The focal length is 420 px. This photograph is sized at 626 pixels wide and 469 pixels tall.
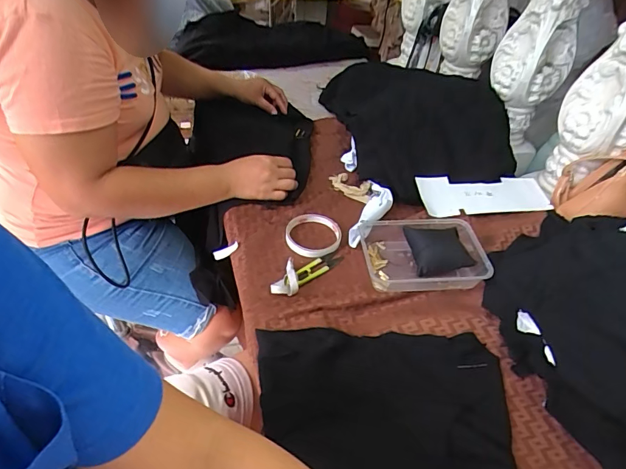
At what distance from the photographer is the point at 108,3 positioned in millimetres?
631

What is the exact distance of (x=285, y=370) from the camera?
0.48m

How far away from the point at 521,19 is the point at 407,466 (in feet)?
2.71

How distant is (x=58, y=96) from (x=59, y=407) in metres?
0.44

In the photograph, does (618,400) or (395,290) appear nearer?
(618,400)

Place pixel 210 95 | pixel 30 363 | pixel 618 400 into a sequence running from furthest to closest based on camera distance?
1. pixel 210 95
2. pixel 618 400
3. pixel 30 363

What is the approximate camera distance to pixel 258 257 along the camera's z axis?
60.3 centimetres

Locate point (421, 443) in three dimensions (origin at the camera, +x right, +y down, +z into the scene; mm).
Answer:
(114, 220, 438)

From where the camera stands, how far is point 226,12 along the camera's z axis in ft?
4.39

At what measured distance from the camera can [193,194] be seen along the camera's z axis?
63.2 centimetres

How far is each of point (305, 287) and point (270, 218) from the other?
0.15 m

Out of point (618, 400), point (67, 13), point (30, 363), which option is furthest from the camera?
point (67, 13)

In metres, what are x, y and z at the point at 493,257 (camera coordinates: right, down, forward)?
(0.275, 0.036, 0.636)

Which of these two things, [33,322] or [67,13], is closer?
[33,322]

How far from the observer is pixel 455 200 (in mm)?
703

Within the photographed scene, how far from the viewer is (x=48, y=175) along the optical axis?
0.56 m

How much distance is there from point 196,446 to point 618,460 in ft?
1.33

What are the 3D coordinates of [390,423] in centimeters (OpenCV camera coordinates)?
(8.3, 20.3, 44.7)

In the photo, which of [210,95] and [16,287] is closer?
[16,287]

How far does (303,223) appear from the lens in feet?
2.20

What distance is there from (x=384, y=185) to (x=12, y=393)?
0.59 meters

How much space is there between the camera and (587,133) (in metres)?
0.69

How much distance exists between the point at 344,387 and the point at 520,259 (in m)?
0.32
